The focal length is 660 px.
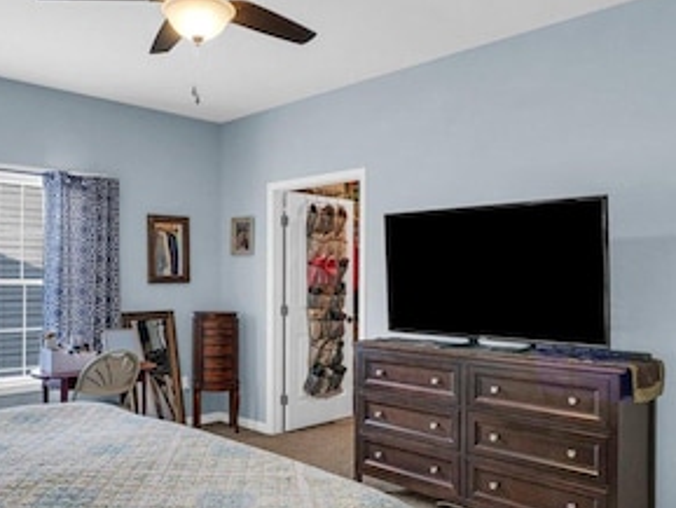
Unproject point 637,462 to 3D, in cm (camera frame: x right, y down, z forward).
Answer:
(143, 103, 351)

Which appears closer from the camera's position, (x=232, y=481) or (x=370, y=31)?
(x=232, y=481)

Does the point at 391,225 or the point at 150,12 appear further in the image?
the point at 391,225

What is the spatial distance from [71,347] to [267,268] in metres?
1.78

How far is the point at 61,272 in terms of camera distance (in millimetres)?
4790

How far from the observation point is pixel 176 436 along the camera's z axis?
2.43 metres

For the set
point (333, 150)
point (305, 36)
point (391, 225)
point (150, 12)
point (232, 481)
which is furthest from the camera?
point (333, 150)

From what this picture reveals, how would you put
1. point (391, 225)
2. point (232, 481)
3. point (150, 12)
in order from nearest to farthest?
point (232, 481), point (150, 12), point (391, 225)

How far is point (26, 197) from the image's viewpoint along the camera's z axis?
15.8ft

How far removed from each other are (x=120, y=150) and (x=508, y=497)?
3813 mm

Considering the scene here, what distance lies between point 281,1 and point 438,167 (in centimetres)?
162

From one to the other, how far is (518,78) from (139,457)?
320cm

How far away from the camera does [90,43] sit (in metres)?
3.89

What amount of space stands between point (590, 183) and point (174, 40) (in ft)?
7.88

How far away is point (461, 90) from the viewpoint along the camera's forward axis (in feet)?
14.6

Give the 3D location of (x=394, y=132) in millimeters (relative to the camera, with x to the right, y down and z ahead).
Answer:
(354, -855, 4817)

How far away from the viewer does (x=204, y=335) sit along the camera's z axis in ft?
18.5

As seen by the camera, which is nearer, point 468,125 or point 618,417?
point 618,417

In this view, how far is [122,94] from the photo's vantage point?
506 cm

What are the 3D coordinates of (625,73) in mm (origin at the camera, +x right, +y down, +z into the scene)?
(1475, -950, 3827)

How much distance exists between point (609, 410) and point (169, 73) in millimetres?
3388

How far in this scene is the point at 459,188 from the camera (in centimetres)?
447

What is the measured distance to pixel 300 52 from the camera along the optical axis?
4.28m
